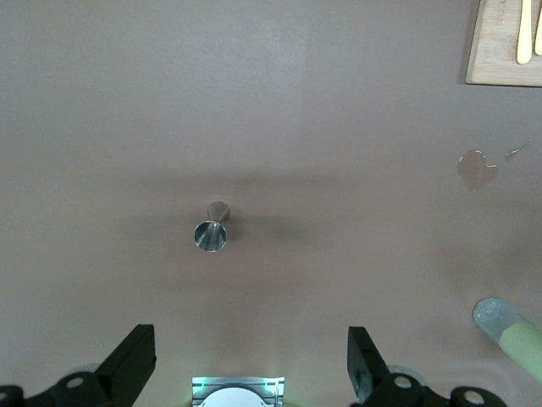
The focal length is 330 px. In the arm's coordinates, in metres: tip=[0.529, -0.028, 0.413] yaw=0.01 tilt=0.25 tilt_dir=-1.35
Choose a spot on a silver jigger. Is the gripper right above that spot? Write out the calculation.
Silver jigger: at (209, 235)
Going straight down, the gripper lands at: (254, 163)
Error right in the image ≈ -0.070 m
Error up in the image ≈ -0.084 m
Image right, in the arm's axes = (cos(yaw), sin(yaw)) = (cos(0.01), sin(0.01)) = (1.000, 0.010)
Image up, in the arm's axes = (-sin(yaw), cos(yaw)) = (-0.010, 1.000)
Move = error right * image right + error up * image up = -0.070 * (1.000, 0.010) + (-0.084) * (-0.010, 1.000) = (-0.069, -0.085) m
New position = tip + move = (0.529, -0.028) + (-0.069, -0.085) = (0.460, -0.113) m
Length of the move = sqrt((-0.069)^2 + (-0.085)^2) = 0.109 m
Lined up (within 0.02 m)? 0.109 >= 0.02, so no
